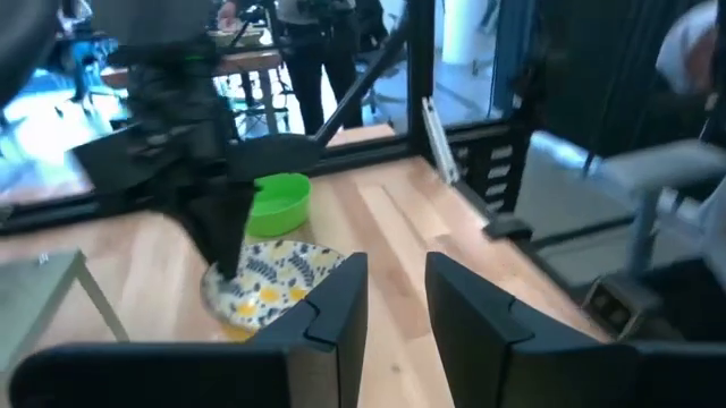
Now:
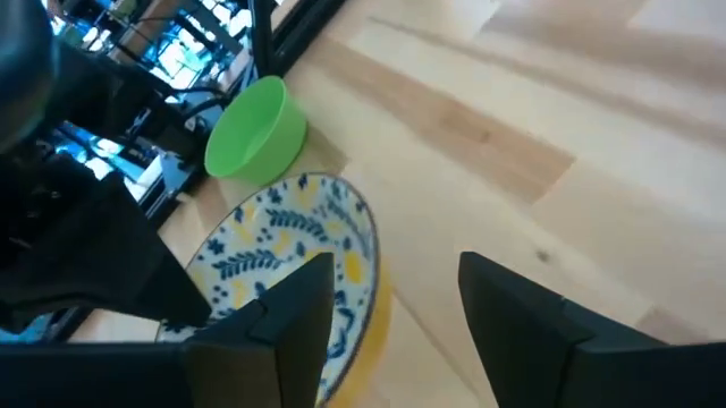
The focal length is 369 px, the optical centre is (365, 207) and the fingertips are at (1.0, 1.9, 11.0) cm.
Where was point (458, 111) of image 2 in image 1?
[400, 272]
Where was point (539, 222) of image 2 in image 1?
[406, 350]
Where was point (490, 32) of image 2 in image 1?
[438, 242]
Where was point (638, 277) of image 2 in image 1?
[435, 402]
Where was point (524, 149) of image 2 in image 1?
[420, 312]
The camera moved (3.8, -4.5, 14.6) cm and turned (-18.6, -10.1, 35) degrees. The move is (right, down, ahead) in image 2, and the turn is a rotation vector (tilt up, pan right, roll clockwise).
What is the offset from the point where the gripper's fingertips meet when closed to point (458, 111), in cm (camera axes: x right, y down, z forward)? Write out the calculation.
Same point in image 1: (400, 272)
Lens distortion: small
Corrected for the turn = (400, 272) rotated by (18.6, 10.1, -35) degrees = (460, 105)
Parallax in y = 105 − 111 = -6 px, too small to triangulate
Depth by eye ≈ 27.6 cm
Right of the camera = (x − centre x) × depth / focal length = (458 − 365) × 27.6 / 369 = 7.0 cm
Down from the camera = (y − centre y) × depth / focal length = (111 − 207) × 27.6 / 369 = -7.2 cm
From the fingertips = (right, down, depth) − fingertips = (7.0, -7.2, 27.6) − (1.0, 1.9, 11.0) = (6.0, -9.1, 16.6) cm
Would the fingertips close on that exact spot? no
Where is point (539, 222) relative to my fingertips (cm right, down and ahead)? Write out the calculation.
Same point in image 1: (406, 350)
Lens distortion: small
Corrected for the turn = (406, 350) rotated by (18.6, 10.1, -35) degrees = (506, 167)
Parallax in y = 167 − 222 = -55 px
Pixels from centre = 167 − 207 = -40 px
Depth = (focal length × move down − pixels from centre × move ahead) / parallax = (369 × (-4.5) − (-40) × 14.6) / (-55) = (-1660.5 − (-584)) / (-55) = -1076.5 / (-55) = 19.6 cm
Right of the camera = (x − centre x) × depth / focal length = (539 − 365) × 19.6 / 369 = 9.2 cm
Down from the camera = (y − centre y) × depth / focal length = (222 − 207) × 19.6 / 369 = 0.8 cm
From the fingertips = (right, down, depth) − fingertips = (9.2, 0.8, 19.6) − (1.0, 1.9, 11.0) = (8.2, -1.1, 8.6) cm
Would the fingertips close on that exact spot? no
